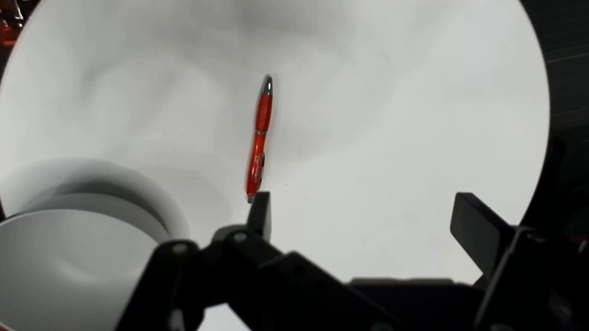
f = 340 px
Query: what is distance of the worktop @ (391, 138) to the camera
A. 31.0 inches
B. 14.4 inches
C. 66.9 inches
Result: B.
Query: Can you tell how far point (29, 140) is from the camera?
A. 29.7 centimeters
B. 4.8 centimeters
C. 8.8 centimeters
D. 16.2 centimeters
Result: A.
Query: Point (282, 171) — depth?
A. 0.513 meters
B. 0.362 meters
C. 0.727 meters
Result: B.
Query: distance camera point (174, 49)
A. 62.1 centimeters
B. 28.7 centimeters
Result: B.
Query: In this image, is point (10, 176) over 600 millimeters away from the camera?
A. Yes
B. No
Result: B.
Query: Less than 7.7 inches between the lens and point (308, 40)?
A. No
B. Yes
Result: A.
